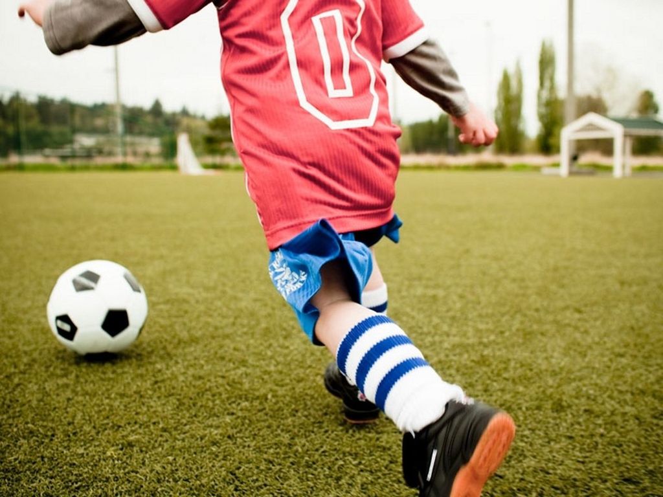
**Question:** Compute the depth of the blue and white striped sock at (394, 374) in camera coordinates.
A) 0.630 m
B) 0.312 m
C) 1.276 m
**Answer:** C

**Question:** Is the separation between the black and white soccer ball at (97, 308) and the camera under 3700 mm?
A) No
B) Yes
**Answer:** B

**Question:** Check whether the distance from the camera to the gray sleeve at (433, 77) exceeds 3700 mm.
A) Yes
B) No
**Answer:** B

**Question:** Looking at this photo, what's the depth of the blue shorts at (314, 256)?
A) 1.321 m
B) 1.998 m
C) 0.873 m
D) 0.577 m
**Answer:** A

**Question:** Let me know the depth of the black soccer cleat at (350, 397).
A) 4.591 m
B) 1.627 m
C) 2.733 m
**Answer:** B

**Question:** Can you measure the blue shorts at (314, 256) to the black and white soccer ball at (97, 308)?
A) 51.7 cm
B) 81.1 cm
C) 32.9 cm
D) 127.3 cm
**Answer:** B

